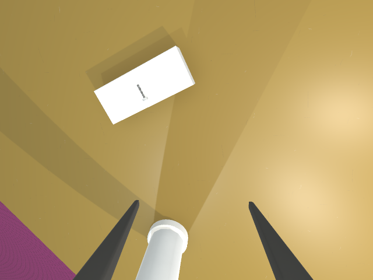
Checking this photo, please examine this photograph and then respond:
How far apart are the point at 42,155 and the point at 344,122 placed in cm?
59.0

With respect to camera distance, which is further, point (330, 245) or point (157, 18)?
point (330, 245)

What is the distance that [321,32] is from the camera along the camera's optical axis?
1.066 feet

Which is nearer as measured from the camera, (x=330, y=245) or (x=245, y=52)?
(x=245, y=52)

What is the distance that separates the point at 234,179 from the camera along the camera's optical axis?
42.0cm

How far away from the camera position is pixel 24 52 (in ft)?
1.278

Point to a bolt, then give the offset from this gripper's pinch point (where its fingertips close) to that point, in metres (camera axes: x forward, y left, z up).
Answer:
(144, 98), offset (0.217, 0.071, 0.105)

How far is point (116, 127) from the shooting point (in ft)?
1.363

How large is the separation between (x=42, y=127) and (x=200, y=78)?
0.335m

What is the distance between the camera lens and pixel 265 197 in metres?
0.424

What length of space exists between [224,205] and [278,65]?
284mm

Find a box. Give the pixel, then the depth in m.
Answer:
(151, 82), 0.342 m

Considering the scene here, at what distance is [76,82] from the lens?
0.396 m

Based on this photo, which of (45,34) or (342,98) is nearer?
(342,98)

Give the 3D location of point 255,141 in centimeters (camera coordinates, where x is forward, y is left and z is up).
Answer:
(39.1, -12.8, -0.3)

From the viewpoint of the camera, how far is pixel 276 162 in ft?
1.307

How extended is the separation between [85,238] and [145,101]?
39.0 cm

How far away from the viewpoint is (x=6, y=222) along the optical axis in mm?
1505

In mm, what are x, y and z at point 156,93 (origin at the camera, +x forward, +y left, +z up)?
(347, 49, 76)
